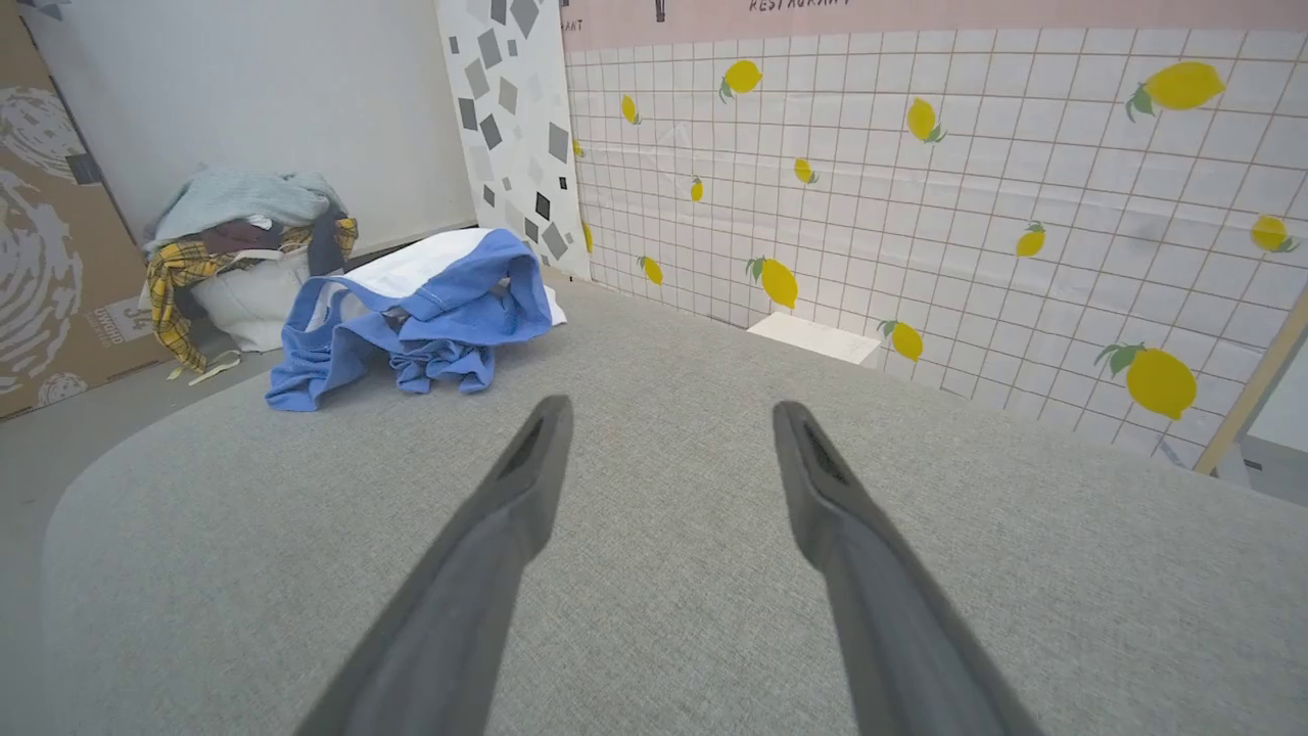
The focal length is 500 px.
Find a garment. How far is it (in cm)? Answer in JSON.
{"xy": [420, 305], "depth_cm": 41.2}
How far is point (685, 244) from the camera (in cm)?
112.0
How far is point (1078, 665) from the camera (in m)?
0.198
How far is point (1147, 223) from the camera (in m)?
0.603
